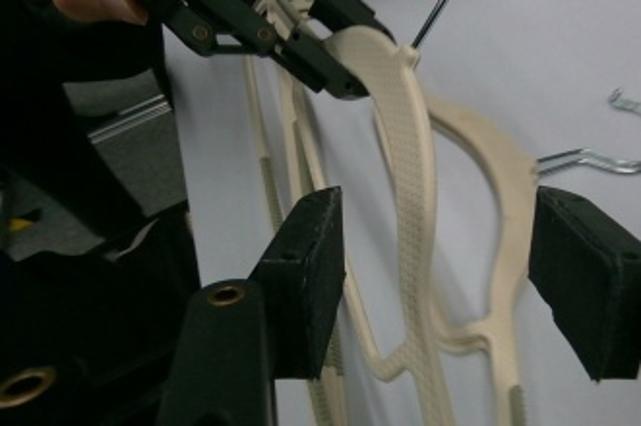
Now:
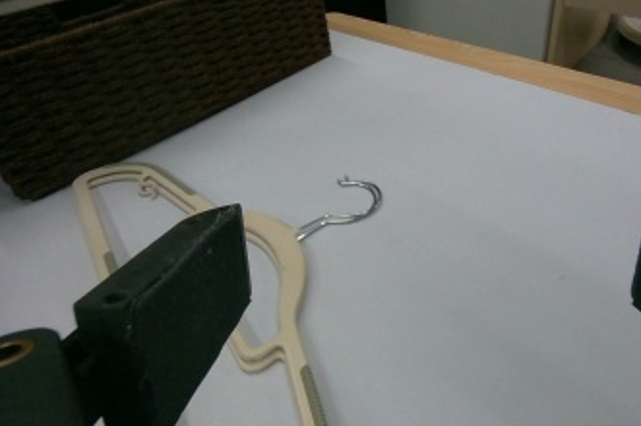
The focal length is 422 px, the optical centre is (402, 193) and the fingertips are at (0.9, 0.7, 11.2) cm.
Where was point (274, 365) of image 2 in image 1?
[473, 353]
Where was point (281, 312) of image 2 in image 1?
[494, 287]
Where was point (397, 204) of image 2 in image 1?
out of view
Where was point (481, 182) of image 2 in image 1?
out of view
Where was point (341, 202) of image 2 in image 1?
[609, 136]
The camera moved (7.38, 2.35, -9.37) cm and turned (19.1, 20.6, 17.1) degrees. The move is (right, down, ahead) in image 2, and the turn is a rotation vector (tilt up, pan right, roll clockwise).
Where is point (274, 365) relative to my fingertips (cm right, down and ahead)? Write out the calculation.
Match in image 1: (473, 353)
Lens distortion: small
Without the rotation = (473, 353) rotated by (-19.1, -20.6, -17.1) degrees = (396, 527)
Shift in y = 527 − 365 = 162 px
Pixels from centre = 527 − 193 = 334 px
Depth = (focal length × move down − pixels from centre × move ahead) / shift = (422 × 2.35 − 334 × (-9.37)) / 162 = (991.7 − (-3129.58)) / 162 = 4121.28 / 162 = 25.4 cm
Right of the camera = (x − centre x) × depth / focal length = (274 − 402) × 25.4 / 422 = -7.7 cm
Down from the camera = (y − centre y) × depth / focal length = (365 − 193) × 25.4 / 422 = 10.4 cm
From the fingertips = (right, down, depth) − fingertips = (-7.7, 10.4, 25.4) − (0.9, 0.7, 11.2) = (-8.6, 9.7, 14.2) cm
Would the fingertips close on that exact spot? no
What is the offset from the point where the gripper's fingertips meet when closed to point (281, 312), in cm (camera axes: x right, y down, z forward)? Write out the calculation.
Match in image 1: (494, 287)
Lens distortion: small
Without the rotation = (494, 287) rotated by (-19.1, -20.6, -17.1) degrees = (392, 434)
Shift in y = 434 − 312 = 122 px
Pixels from centre = 434 − 193 = 241 px
Depth = (focal length × move down − pixels from centre × move ahead) / shift = (422 × 2.35 − 241 × (-9.37)) / 122 = (991.7 − (-2258.17)) / 122 = 3249.87 / 122 = 26.6 cm
Right of the camera = (x − centre x) × depth / focal length = (281 − 402) × 26.6 / 422 = -7.6 cm
Down from the camera = (y − centre y) × depth / focal length = (312 − 193) × 26.6 / 422 = 7.5 cm
From the fingertips = (right, down, depth) − fingertips = (-7.6, 7.5, 26.6) − (0.9, 0.7, 11.2) = (-8.5, 6.8, 15.4) cm
Would the fingertips close on that exact spot? no
